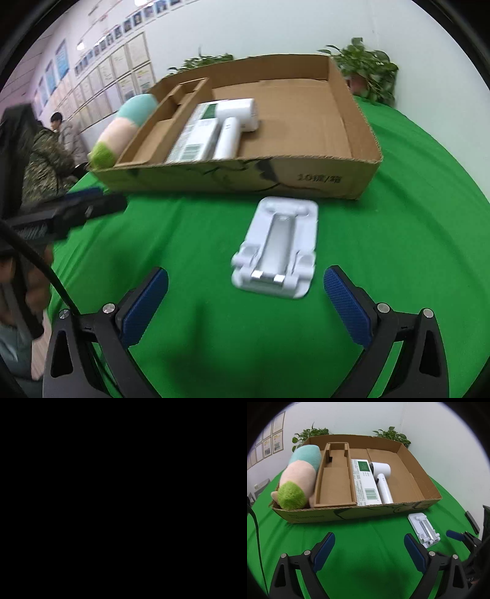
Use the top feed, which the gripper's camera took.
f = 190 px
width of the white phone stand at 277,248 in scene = 2.6 inches.
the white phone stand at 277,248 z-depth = 6.0 inches.
